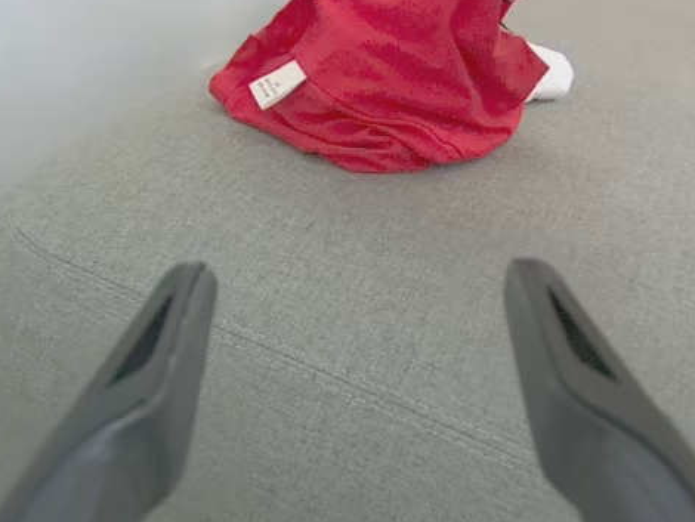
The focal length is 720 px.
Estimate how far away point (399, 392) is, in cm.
31.8
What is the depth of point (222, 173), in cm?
40.1
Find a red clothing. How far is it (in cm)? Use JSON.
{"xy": [423, 73], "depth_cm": 39.4}
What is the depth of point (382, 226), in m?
0.377
